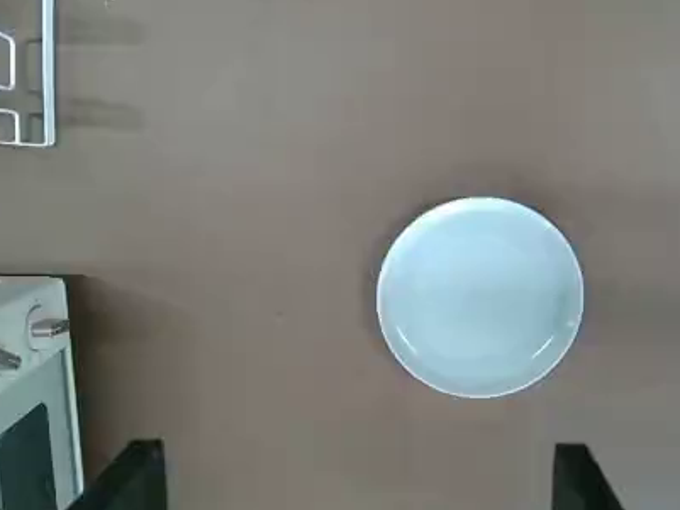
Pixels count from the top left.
Prompt: How far away from the viewer does the large dish at (479, 299) sit?
Response: I'd say 590 millimeters.

Prompt: please estimate depth for the surface at (170, 375)
Response: It's 640 millimeters away.

Prompt: Please give distance of the surface at (304, 4) from the surface at (300, 295).
Response: Around 258 millimeters, point to point.

Prompt: Let me know whether the surface at (358, 175) is farther from the camera than 1000 millimeters. Return a boolean.
Response: false

